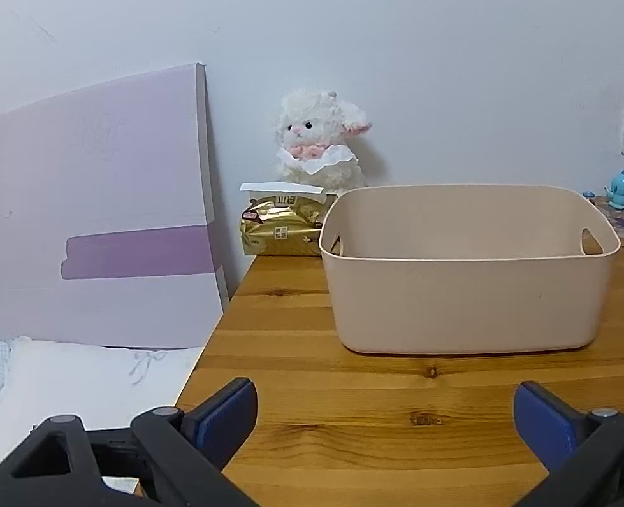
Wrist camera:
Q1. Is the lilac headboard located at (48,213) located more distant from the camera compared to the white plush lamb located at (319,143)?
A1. Yes.

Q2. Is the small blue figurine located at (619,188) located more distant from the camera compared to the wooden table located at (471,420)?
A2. Yes.

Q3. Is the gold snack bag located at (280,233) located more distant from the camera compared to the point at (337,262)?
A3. Yes.

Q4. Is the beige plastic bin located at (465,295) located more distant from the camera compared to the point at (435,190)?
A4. No.

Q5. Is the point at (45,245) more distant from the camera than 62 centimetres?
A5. Yes.

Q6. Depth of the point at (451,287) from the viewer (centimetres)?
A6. It's about 38.7 centimetres away.

